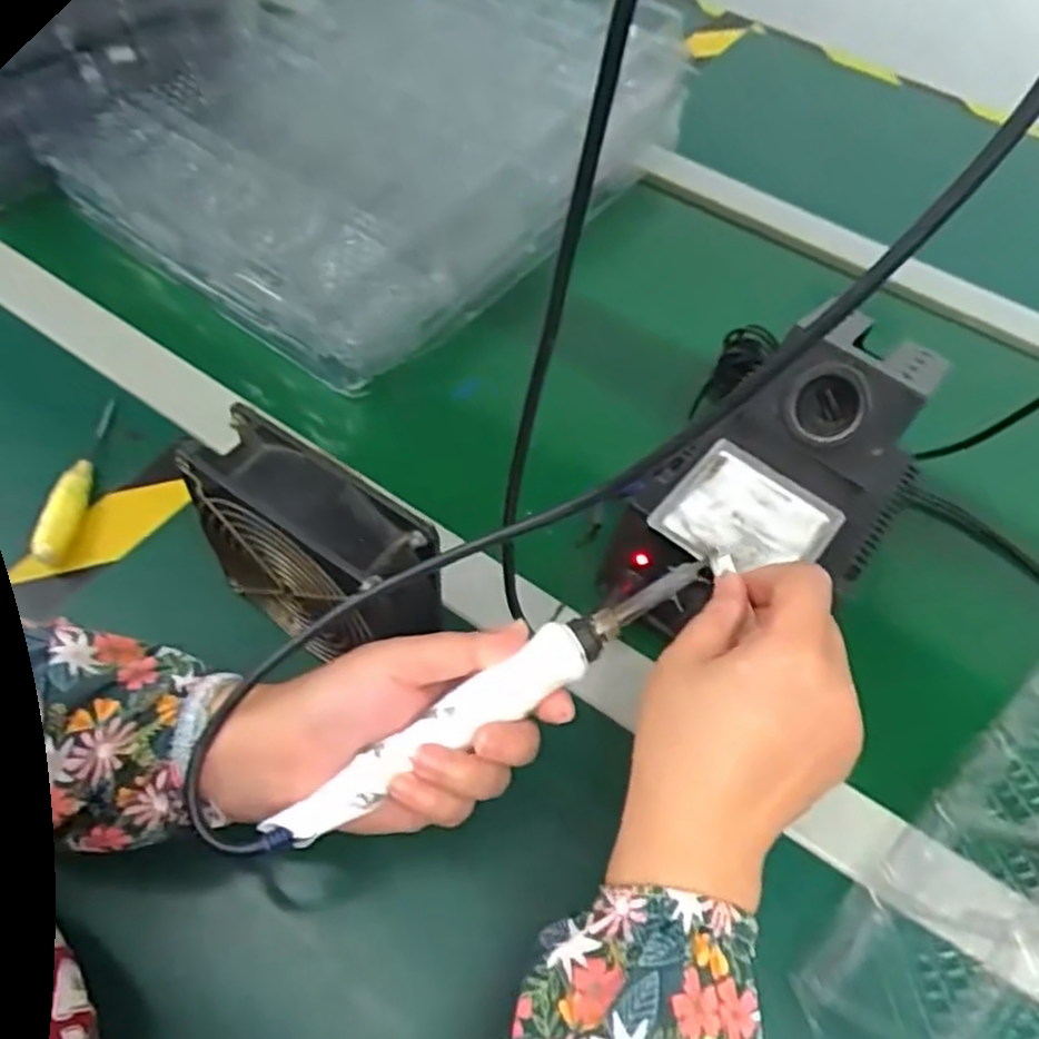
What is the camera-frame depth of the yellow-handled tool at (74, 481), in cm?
49.1
